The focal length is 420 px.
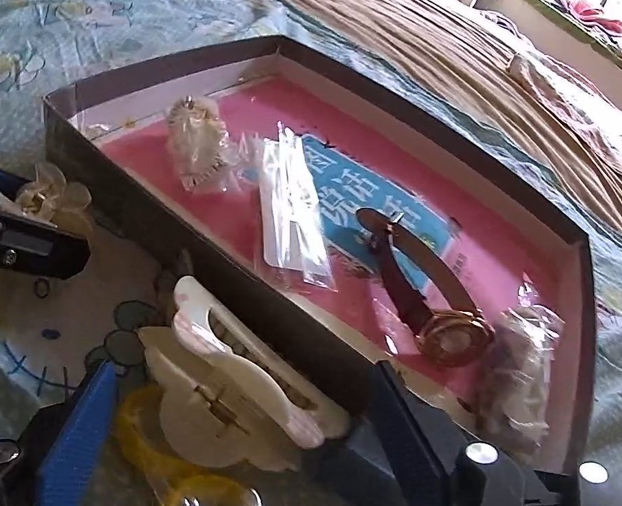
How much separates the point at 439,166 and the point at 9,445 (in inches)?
12.57

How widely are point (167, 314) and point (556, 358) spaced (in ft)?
0.72

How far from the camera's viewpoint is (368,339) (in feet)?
0.61

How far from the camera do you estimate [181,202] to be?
0.20 m

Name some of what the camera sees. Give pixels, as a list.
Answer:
- clear bag [198,503]

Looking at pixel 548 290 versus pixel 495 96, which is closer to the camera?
pixel 548 290

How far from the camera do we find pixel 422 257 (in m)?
0.22

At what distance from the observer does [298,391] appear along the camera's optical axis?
0.441 feet

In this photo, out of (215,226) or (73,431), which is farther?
(215,226)

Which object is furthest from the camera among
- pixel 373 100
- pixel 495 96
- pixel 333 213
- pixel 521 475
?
pixel 495 96

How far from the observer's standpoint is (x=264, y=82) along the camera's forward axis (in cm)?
32.9

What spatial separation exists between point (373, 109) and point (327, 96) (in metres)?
0.04

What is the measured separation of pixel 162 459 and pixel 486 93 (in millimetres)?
618

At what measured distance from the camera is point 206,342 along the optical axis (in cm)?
11.7

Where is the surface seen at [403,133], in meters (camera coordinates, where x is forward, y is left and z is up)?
(0.320, -0.075, 0.094)

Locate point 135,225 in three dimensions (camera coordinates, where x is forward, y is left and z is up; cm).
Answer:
(17.1, 7.5, 1.2)

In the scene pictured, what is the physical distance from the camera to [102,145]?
214 mm

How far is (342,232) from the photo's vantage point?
231 mm
